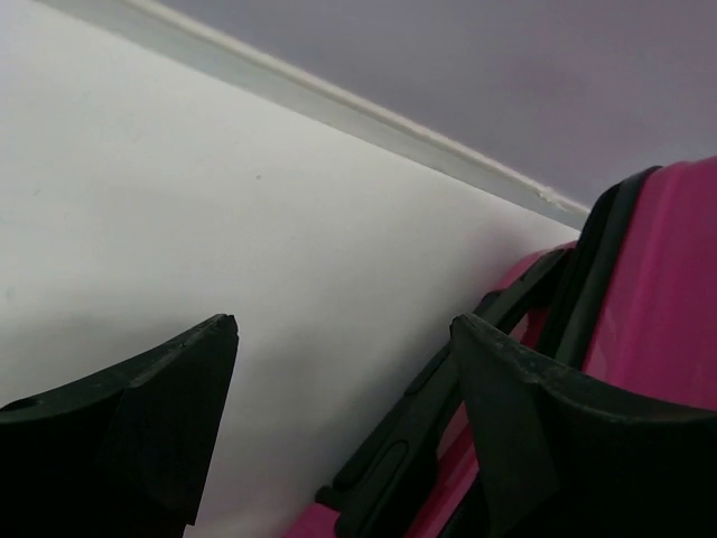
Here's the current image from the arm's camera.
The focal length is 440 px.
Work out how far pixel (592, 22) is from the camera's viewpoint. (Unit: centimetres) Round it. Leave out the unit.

23

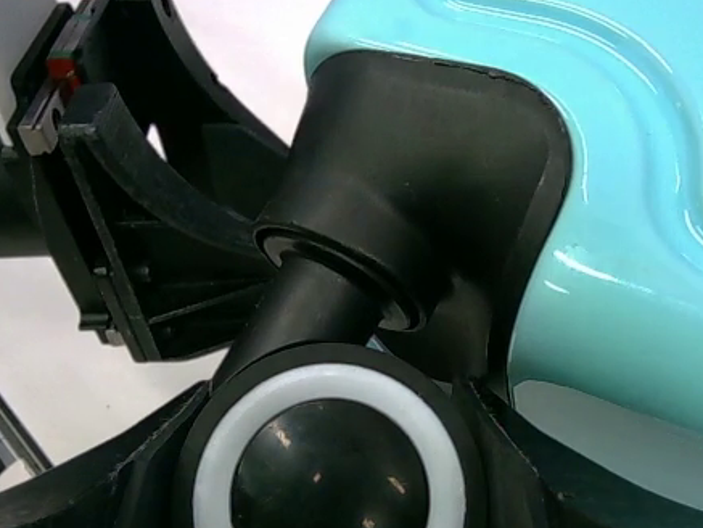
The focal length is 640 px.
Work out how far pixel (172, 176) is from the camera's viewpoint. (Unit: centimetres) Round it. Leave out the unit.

19

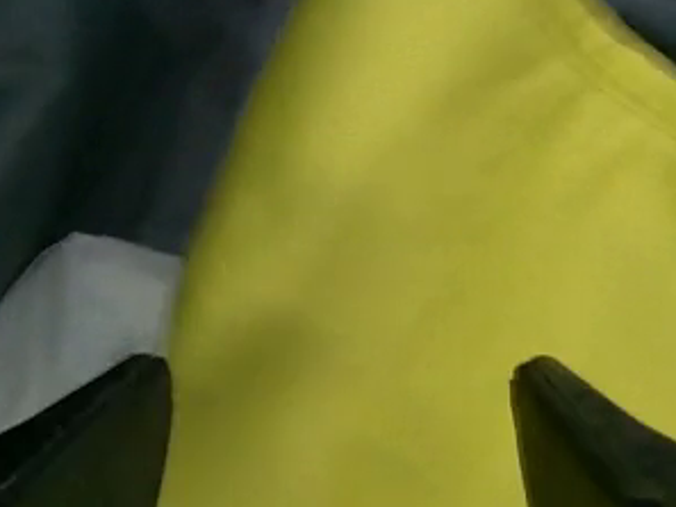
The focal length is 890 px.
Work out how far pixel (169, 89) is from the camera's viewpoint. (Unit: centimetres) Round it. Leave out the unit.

36

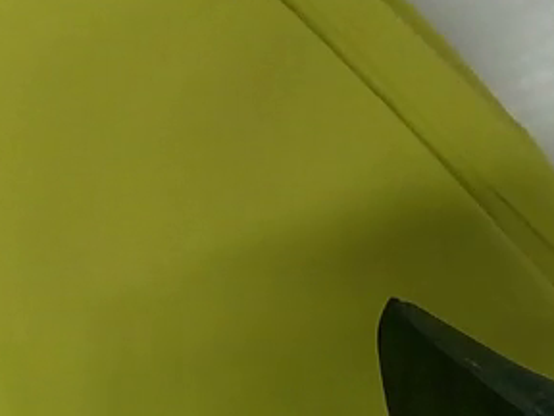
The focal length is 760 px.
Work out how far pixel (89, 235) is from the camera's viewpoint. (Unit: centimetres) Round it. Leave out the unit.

22

